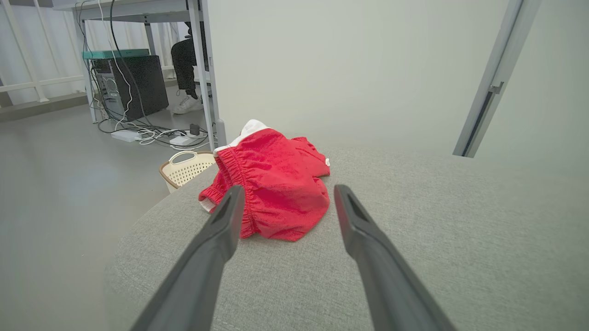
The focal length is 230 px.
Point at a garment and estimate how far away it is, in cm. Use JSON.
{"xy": [276, 184], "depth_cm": 24.1}
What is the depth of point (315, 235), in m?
0.267
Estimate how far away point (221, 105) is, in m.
1.056
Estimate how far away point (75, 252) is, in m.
0.786
